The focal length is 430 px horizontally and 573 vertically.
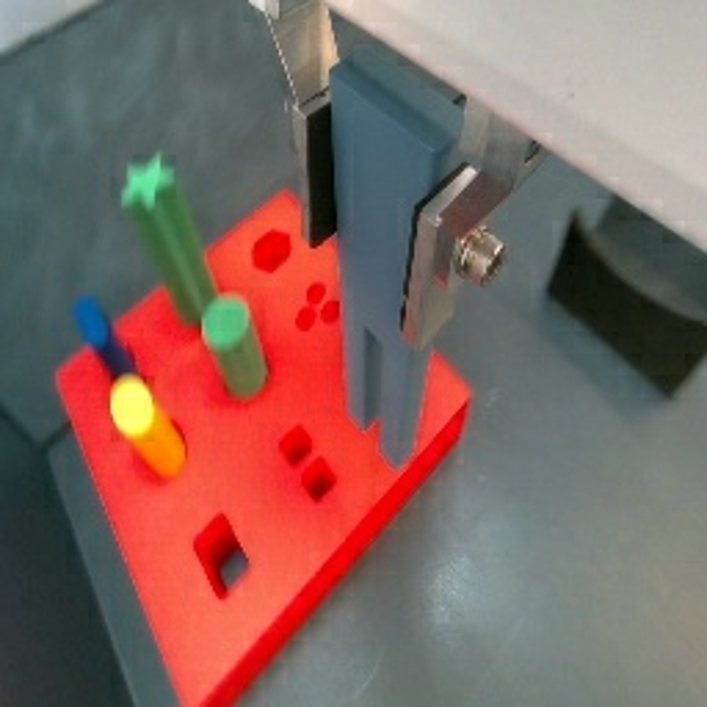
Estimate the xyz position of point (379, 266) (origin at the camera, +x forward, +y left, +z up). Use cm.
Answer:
(14.7, -1.2, 2.3)

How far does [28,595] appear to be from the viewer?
10.68 inches

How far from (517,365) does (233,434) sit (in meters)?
0.24

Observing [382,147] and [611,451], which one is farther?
[611,451]

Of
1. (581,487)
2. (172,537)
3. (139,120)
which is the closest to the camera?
(172,537)

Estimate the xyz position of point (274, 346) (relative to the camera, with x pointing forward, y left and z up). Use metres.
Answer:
(0.336, 0.055, 0.006)

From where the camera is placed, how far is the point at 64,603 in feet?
0.95

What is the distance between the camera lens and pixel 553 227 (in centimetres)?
43.0

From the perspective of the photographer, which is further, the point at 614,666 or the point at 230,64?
the point at 230,64

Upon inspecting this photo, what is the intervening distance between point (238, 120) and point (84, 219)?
0.15 meters

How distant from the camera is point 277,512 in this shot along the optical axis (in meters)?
0.28

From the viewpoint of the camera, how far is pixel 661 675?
26.7 cm

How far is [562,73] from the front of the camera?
0.06 m

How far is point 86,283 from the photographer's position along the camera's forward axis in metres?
0.37

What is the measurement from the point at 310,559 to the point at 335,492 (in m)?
0.04

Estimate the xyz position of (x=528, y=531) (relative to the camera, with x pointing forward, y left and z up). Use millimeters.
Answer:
(310, -132, -95)

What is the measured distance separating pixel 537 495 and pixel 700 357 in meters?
0.14

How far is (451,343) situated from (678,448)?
7.09 inches

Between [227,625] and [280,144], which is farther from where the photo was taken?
[280,144]

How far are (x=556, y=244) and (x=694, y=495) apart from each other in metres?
0.20

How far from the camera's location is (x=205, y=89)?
403mm

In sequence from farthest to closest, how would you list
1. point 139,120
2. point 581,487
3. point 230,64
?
point 230,64
point 139,120
point 581,487

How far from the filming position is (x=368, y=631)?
0.955 feet
